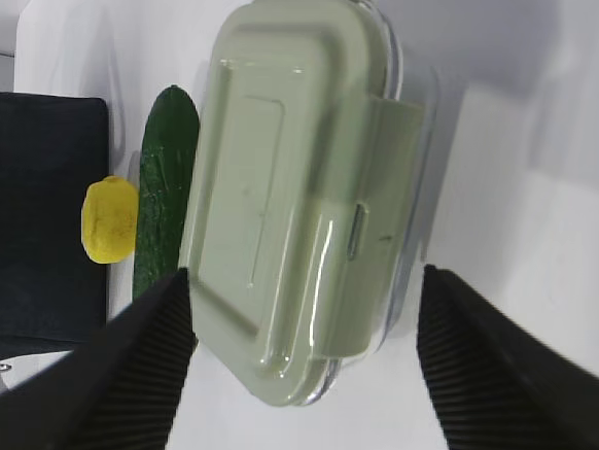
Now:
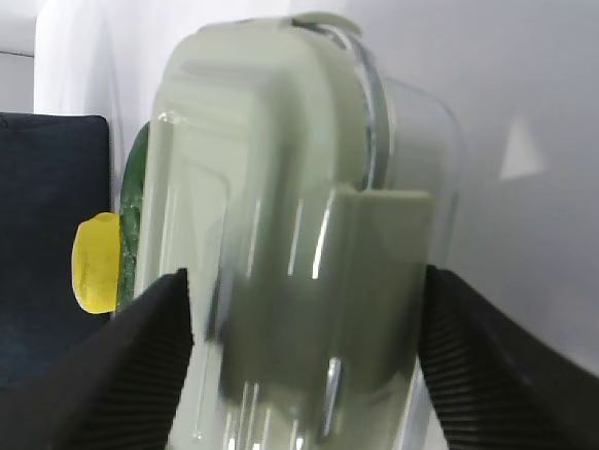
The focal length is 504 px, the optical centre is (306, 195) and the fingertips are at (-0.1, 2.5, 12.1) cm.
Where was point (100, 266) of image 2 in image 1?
[109, 219]
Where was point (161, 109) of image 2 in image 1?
[219, 58]
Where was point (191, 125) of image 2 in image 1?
[249, 67]
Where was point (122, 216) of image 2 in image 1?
[142, 166]
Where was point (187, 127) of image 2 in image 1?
[245, 69]
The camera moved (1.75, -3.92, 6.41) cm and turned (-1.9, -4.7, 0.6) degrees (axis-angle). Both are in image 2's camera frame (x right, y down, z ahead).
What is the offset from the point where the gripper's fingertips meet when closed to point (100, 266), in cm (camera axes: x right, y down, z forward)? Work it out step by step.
Match in image 1: (109, 219)
Lens distortion: small
Corrected for the turn = (109, 219) rotated by (1.9, 4.7, -0.6) degrees = (156, 204)
Disparity in y = 204 − 266 = -62 px
Pixels from centre = 204 − 195 = 9 px
Depth = (focal length × move down − pixels from centre × move ahead) / disparity = (504 × (-3.92) − 9 × 6.41) / (-62) = (-1975.68 − 57.69) / (-62) = -2033.37 / (-62) = 32.8 cm
Right of the camera = (x − centre x) × depth / focal length = (100 − 306) × 32.8 / 504 = -13.4 cm
Down from the camera = (y − centre y) × depth / focal length = (266 − 195) × 32.8 / 504 = 4.6 cm
From the fingertips = (right, down, depth) − fingertips = (-13.4, 4.6, 32.8) − (-0.1, 2.5, 12.1) = (-13.3, 2.1, 20.7) cm
Would closing now pinch that exact spot? no
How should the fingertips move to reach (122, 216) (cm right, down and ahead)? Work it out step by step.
Match in image 1: (142, 166)
Lens distortion: small
Corrected for the turn = (142, 166) rotated by (1.9, 4.7, -0.6) degrees = (186, 152)
Disparity in x = 186 − 122 = 64 px
Pixels from centre = 186 − 306 = -120 px
Depth = (focal length × move right − pixels from centre × move ahead) / disparity = (504 × 1.75 − (-120) × 6.41) / 64 = (882 − (-769.2)) / 64 = 1651.2 / 64 = 25.8 cm
Right of the camera = (x − centre x) × depth / focal length = (122 − 306) × 25.8 / 504 = -9.4 cm
Down from the camera = (y − centre y) × depth / focal length = (216 − 195) × 25.8 / 504 = 1.1 cm
From the fingertips = (right, down, depth) − fingertips = (-9.4, 1.1, 25.8) − (-0.1, 2.5, 12.1) = (-9.3, -1.4, 13.7) cm
Would closing now pinch that exact spot? no
